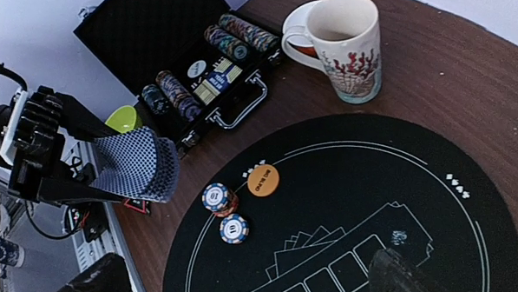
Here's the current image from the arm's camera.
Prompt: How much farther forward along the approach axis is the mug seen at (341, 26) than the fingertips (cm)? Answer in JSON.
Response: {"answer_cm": 32.4}

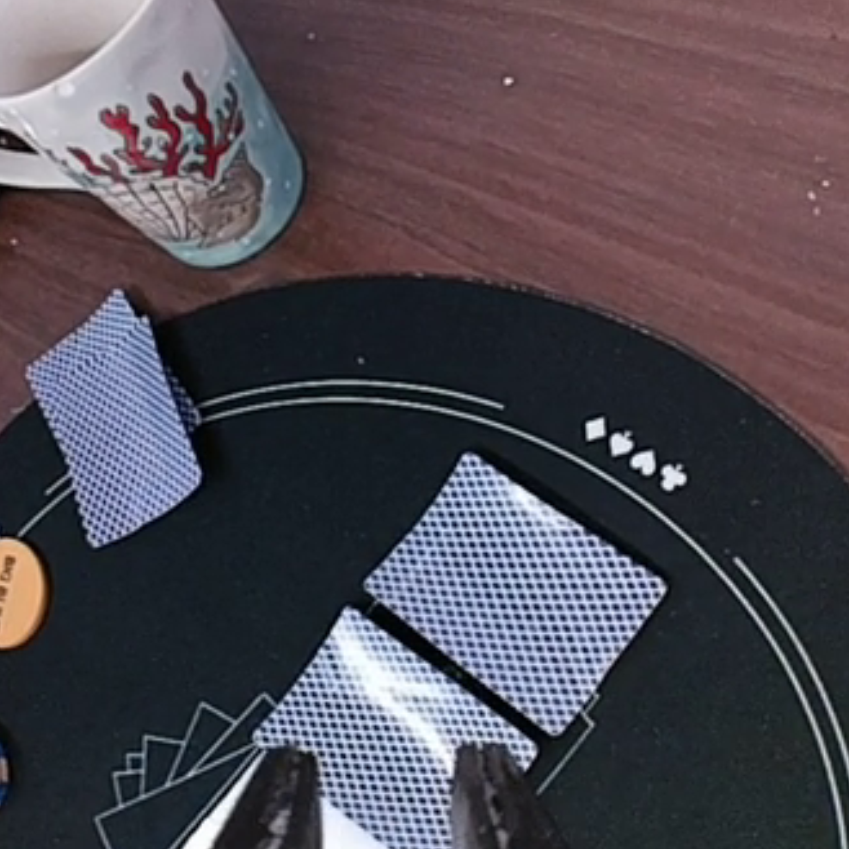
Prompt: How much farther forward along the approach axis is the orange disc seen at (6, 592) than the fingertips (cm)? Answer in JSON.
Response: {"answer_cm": 20.5}

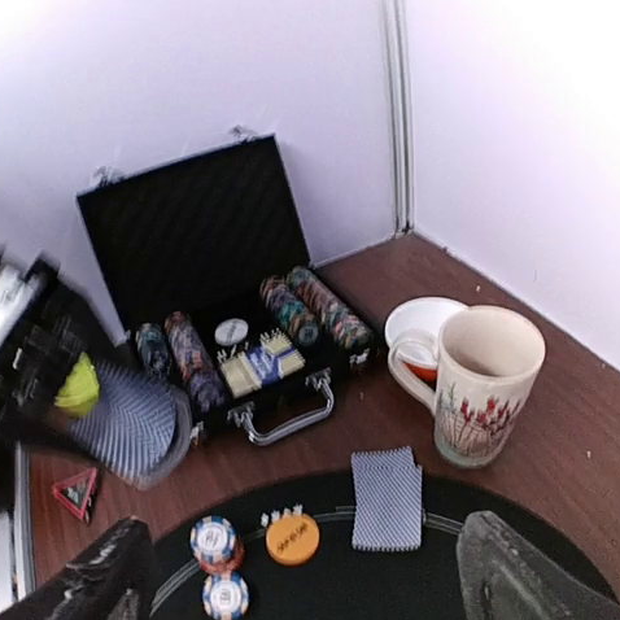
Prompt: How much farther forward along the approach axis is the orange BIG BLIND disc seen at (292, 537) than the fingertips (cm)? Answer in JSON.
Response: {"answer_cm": 18.7}

